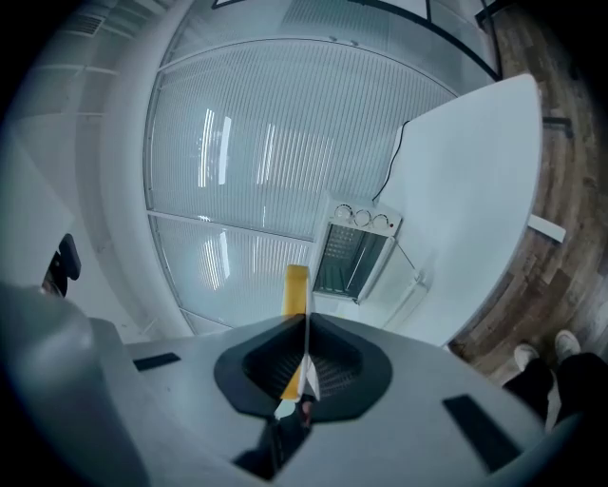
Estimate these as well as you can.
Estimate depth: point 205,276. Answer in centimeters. 100
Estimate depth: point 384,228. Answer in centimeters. 46
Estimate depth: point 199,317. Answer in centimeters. 129
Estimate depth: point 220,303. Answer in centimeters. 112
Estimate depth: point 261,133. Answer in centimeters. 59
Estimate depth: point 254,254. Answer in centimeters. 87
